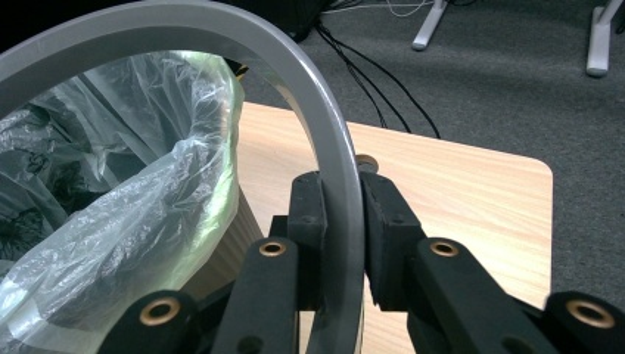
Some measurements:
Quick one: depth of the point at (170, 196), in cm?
15.8 cm
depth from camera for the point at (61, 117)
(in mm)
288 mm
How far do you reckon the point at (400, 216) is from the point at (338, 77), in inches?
63.1 in
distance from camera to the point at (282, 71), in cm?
12.4 cm
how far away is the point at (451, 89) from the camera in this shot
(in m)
1.432 m
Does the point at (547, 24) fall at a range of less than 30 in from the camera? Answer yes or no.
no
